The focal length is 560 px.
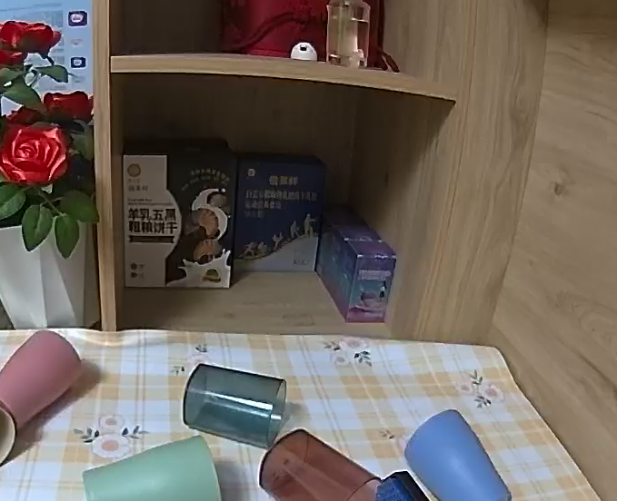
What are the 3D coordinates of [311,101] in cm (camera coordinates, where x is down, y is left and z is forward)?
(-26.2, -1.4, 97.1)

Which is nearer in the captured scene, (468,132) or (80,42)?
(468,132)

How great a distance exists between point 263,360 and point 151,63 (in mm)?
375

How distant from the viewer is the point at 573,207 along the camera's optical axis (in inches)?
24.89

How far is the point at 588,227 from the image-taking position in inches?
23.92

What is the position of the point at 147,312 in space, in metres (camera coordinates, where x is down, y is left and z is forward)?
(0.091, 0.237, 0.804)

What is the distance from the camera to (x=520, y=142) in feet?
2.30

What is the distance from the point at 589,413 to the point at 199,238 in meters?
0.61

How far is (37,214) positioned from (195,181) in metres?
0.32

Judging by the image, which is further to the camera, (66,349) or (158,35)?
(158,35)

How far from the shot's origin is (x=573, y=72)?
24.11 inches

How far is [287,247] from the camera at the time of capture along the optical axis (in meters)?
0.99

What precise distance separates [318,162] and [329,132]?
0.250 feet

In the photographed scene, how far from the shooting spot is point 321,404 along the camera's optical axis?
61.9cm

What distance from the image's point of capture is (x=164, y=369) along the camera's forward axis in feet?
2.07

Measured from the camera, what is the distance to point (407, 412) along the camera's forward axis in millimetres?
629

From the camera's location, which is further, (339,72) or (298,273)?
(298,273)

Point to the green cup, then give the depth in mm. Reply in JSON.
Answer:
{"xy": [154, 486], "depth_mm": 391}
